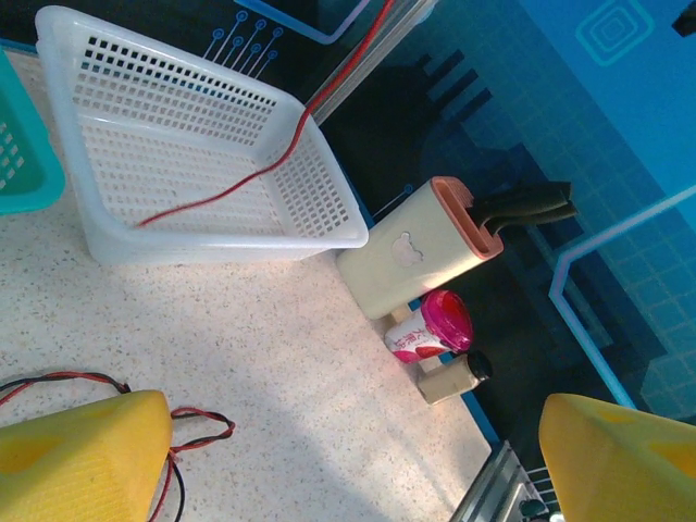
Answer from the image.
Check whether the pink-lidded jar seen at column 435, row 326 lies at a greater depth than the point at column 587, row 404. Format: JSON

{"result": true}

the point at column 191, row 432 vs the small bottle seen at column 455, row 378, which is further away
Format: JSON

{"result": "small bottle seen at column 455, row 378"}

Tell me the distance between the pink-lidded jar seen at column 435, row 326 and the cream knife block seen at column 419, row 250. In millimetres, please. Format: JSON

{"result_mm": 106}

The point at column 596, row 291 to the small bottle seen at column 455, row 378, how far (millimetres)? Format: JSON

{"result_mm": 258}

